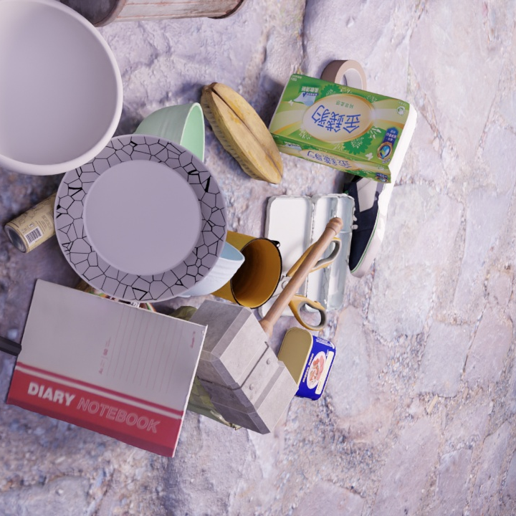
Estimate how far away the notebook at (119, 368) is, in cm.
74.1
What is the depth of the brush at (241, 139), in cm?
93.1
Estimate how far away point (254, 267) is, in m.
0.890
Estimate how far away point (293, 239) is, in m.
1.075
